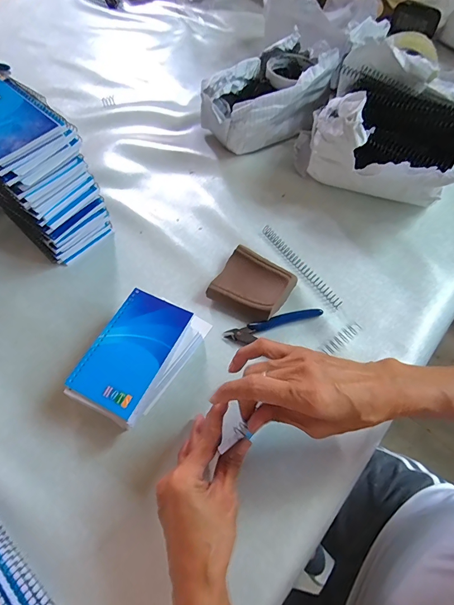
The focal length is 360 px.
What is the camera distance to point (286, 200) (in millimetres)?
547

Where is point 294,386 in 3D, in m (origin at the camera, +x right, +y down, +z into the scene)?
(0.048, 0.060, 0.258)

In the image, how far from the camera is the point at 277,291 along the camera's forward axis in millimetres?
440

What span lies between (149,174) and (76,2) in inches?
26.89

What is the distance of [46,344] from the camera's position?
17.59 inches

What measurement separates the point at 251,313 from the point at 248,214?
17.0cm

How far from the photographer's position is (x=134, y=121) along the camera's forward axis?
650 millimetres

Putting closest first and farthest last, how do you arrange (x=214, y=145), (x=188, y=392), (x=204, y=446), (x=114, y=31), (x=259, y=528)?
(x=204, y=446) < (x=259, y=528) < (x=188, y=392) < (x=214, y=145) < (x=114, y=31)

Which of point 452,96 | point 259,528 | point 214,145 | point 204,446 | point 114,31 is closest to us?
point 204,446

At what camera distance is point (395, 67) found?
19.69 inches

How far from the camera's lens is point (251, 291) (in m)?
0.443

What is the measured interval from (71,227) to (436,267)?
1.591 ft

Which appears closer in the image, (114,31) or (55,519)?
(55,519)

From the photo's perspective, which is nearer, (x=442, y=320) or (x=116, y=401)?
(x=116, y=401)

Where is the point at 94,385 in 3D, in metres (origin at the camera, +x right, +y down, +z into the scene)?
(-0.135, 0.084, 0.367)

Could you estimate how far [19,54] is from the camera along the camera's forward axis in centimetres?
78.1

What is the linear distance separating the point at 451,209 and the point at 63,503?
0.602 meters

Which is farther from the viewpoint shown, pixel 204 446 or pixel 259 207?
pixel 259 207

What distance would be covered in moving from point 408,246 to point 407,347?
0.491 ft

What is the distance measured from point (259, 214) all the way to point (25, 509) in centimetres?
44.8

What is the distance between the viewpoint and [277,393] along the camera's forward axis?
25.7 cm

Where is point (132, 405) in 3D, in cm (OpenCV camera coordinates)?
(-9.4, 10.2, 35.8)

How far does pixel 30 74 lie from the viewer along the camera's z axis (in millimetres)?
741
